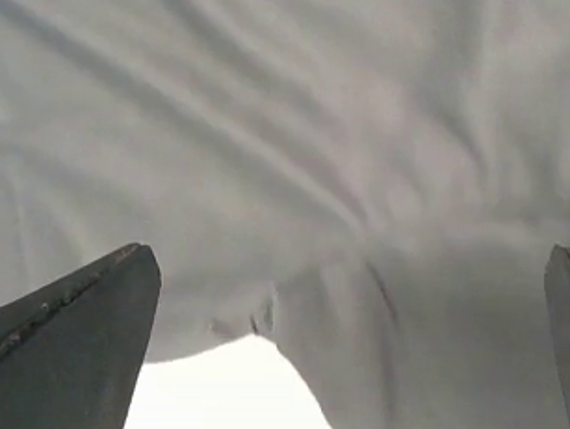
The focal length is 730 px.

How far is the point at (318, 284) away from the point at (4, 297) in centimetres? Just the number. 15.4
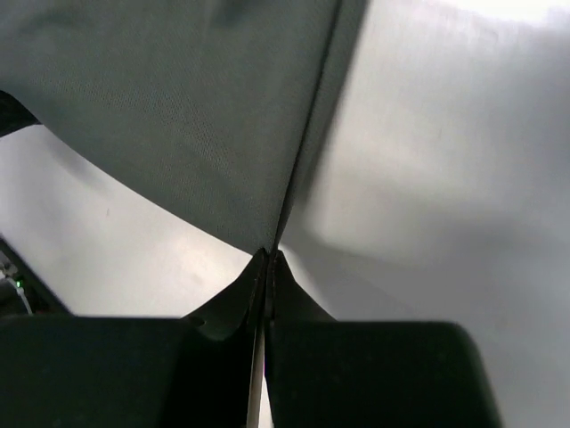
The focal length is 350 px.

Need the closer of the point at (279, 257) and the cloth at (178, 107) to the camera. point at (279, 257)
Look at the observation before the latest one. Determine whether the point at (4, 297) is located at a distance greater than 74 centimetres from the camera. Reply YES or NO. NO
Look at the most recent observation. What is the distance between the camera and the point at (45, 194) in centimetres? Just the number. 34.8
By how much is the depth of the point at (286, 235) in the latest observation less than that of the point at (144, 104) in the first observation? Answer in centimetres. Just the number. 12.9
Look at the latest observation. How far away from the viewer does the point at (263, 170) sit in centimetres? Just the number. 15.2
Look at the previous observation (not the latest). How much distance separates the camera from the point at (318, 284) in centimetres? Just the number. 28.4
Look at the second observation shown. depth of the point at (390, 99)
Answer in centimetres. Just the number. 12.1
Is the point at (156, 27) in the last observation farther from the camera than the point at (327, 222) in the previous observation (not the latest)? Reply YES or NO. NO
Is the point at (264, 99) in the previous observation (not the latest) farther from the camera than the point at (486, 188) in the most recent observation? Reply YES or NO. YES
